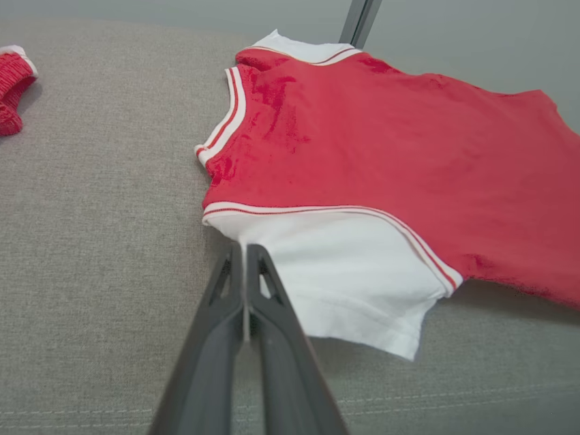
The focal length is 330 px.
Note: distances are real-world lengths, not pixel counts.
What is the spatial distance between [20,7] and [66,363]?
78.3 cm

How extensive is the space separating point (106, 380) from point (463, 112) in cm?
42.2

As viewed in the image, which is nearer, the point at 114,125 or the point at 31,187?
the point at 31,187

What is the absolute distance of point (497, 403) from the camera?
0.22m

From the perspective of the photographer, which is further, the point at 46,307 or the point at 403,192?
the point at 403,192

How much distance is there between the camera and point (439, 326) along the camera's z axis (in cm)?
23.0

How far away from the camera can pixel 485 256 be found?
244mm

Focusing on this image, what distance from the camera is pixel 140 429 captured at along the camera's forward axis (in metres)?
0.15

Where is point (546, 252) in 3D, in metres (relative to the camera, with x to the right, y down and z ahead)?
(0.198, 0.027, 0.274)

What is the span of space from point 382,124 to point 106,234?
26.6cm

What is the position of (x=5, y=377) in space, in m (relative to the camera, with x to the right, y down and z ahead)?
(-0.146, 0.083, 0.150)

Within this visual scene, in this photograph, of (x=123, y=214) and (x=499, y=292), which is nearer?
(x=123, y=214)

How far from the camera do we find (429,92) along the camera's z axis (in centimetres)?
41.1

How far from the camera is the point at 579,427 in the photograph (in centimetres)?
23.3

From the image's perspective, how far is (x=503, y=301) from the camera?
0.843 ft

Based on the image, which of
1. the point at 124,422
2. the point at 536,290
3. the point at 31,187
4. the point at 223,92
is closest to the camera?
the point at 124,422

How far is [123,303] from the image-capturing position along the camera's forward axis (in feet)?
0.61

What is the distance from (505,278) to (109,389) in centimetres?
26.0

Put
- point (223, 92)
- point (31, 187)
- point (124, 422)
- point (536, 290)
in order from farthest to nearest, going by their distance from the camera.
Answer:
point (223, 92), point (536, 290), point (31, 187), point (124, 422)

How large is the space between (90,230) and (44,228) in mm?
29

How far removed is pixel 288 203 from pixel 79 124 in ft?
0.62

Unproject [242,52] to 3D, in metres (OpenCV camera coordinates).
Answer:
(-0.053, -0.183, 0.373)

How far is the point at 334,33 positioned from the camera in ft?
2.53
